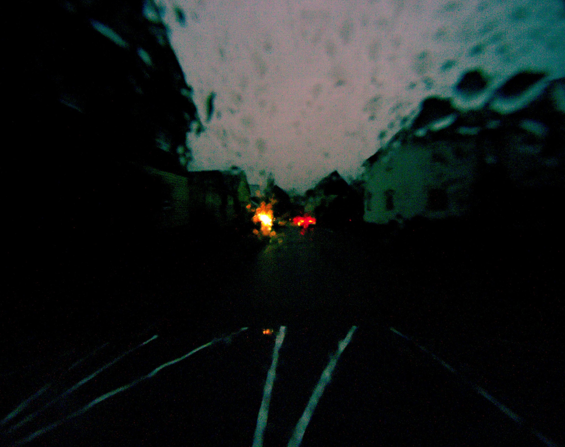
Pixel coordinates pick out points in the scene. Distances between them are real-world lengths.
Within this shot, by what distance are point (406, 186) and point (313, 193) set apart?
3831 cm

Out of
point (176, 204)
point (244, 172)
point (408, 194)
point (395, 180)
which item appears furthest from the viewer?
point (244, 172)

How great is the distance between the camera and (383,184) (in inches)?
567

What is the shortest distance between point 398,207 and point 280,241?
7.80 meters

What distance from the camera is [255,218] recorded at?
40.0 metres

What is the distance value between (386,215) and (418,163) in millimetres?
3758

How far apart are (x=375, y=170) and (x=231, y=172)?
22.7 m

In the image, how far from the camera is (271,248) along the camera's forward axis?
11.7 m

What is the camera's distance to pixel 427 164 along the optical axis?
1144 cm

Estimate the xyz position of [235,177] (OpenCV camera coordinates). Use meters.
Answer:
(-6.93, -6.75, 31.31)

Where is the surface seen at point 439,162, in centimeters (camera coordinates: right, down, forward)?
(857, -333, 1150)

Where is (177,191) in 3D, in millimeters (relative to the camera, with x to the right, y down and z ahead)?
(-5483, -1646, 11062)

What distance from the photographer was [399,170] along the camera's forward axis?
40.3 feet

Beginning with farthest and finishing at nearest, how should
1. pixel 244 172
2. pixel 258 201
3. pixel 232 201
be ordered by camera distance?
pixel 258 201, pixel 244 172, pixel 232 201

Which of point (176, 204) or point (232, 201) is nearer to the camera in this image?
point (176, 204)

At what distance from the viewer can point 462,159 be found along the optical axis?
10819mm

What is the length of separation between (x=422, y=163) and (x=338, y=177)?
2998 centimetres

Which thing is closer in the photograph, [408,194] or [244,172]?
[408,194]

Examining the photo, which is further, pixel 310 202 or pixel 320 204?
pixel 310 202

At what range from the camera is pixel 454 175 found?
11.0 meters

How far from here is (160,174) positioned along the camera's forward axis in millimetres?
9598

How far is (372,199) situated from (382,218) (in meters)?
2.21

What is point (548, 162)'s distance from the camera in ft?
31.5
